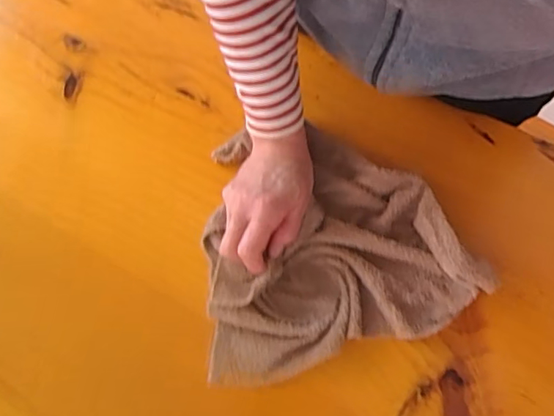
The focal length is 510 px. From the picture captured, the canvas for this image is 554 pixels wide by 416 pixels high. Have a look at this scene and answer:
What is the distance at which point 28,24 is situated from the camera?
655 millimetres

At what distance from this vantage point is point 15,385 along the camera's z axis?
47.1 centimetres

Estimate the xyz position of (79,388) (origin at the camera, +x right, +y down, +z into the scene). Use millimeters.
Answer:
(-183, 167, 470)

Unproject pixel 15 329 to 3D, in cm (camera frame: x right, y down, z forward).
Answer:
(-25.4, 11.9, 49.4)

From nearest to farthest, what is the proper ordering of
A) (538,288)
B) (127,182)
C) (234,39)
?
(234,39)
(538,288)
(127,182)

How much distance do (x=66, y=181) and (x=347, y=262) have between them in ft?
1.048

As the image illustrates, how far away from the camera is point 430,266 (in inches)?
19.16

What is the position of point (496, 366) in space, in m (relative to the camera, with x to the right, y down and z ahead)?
(0.197, 0.143, 0.457)

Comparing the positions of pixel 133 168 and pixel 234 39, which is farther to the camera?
pixel 133 168

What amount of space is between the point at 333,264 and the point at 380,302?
0.058 metres

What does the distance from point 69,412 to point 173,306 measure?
0.426 ft

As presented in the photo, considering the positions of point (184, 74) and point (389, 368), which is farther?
point (184, 74)

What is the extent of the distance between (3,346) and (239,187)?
0.271 metres

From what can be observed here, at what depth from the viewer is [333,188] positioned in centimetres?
51.6

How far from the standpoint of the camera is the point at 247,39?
0.424 metres

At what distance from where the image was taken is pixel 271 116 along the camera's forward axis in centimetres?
46.6

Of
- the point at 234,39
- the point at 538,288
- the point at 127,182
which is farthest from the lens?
the point at 127,182

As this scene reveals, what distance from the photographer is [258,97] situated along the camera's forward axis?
457 mm

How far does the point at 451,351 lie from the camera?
46.4 cm

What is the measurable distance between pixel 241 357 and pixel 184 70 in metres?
0.337

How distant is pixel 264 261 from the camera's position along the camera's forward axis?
0.472m

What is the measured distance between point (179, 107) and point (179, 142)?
0.047 m
